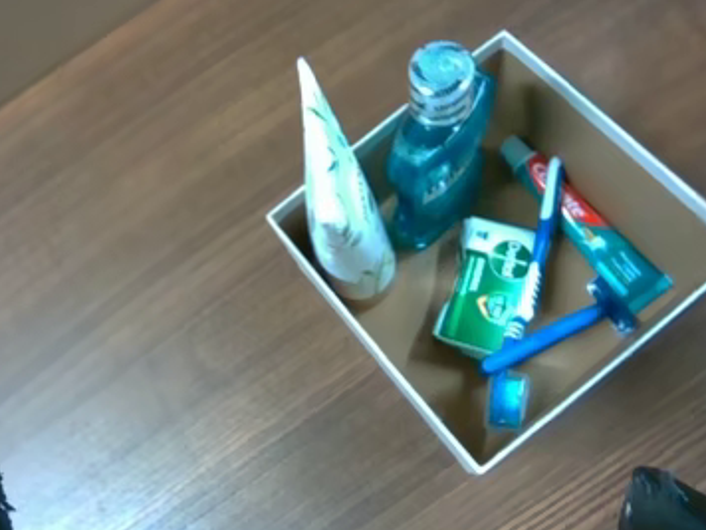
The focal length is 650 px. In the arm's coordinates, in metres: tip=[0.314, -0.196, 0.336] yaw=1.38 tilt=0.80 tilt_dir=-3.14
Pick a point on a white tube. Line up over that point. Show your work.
White tube: at (336, 191)
Going straight down, the gripper lands at: (416, 490)
Offset right in the image ~ -0.022 m
Offset up in the image ~ 0.125 m
Image right, in the arm's axes = (cos(yaw), sin(yaw)) = (cos(1.38), sin(1.38)) = (0.190, 0.982)
Image up, in the arm's axes = (-sin(yaw), cos(yaw)) = (-0.982, 0.190)
Move = offset right * image right + offset up * image up = -0.022 * (0.190, 0.982) + 0.125 * (-0.982, 0.190) = (-0.127, 0.002) m
Target = tip + move = (0.314, -0.196) + (-0.127, 0.002) = (0.187, -0.194) m
Distance to move = sqrt((-0.127)**2 + 0.002**2) = 0.127 m
Lined up already (within 0.02 m)? 0.127 >= 0.02, so no
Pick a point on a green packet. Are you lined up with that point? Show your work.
Green packet: at (492, 284)
Going straight down, the gripper lands at: (416, 490)
Offset right in the image ~ 0.056 m
Offset up in the image ~ 0.127 m
Image right, in the arm's axes = (cos(yaw), sin(yaw)) = (cos(1.38), sin(1.38)) = (0.190, 0.982)
Image up, in the arm's axes = (-sin(yaw), cos(yaw)) = (-0.982, 0.190)
Move = offset right * image right + offset up * image up = 0.056 * (0.190, 0.982) + 0.127 * (-0.982, 0.190) = (-0.114, 0.079) m
Target = tip + move = (0.314, -0.196) + (-0.114, 0.079) = (0.200, -0.117) m
Distance to move = sqrt((-0.114)**2 + 0.079**2) = 0.139 m
Lined up (within 0.02 m)? 0.139 >= 0.02, so no
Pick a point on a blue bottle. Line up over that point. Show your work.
Blue bottle: at (431, 149)
Going straight down, the gripper lands at: (416, 490)
Offset right in the image ~ 0.021 m
Offset up in the image ~ 0.170 m
Image right, in the arm's axes = (cos(yaw), sin(yaw)) = (cos(1.38), sin(1.38)) = (0.190, 0.982)
Image up, in the arm's axes = (-sin(yaw), cos(yaw)) = (-0.982, 0.190)
Move = offset right * image right + offset up * image up = 0.021 * (0.190, 0.982) + 0.170 * (-0.982, 0.190) = (-0.163, 0.053) m
Target = tip + move = (0.314, -0.196) + (-0.163, 0.053) = (0.151, -0.143) m
Distance to move = sqrt((-0.163)**2 + 0.053**2) = 0.171 m
Lined up already (within 0.02 m)? 0.171 >= 0.02, so no
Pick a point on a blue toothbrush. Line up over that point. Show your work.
Blue toothbrush: at (546, 223)
Going straight down, the gripper lands at: (416, 490)
Offset right in the image ~ 0.093 m
Offset up in the image ~ 0.167 m
Image right, in the arm's axes = (cos(yaw), sin(yaw)) = (cos(1.38), sin(1.38)) = (0.190, 0.982)
Image up, in the arm's axes = (-sin(yaw), cos(yaw)) = (-0.982, 0.190)
Move = offset right * image right + offset up * image up = 0.093 * (0.190, 0.982) + 0.167 * (-0.982, 0.190) = (-0.146, 0.123) m
Target = tip + move = (0.314, -0.196) + (-0.146, 0.123) = (0.168, -0.073) m
Distance to move = sqrt((-0.146)**2 + 0.123**2) = 0.191 m
Lined up already (within 0.02 m)? 0.191 >= 0.02, so no
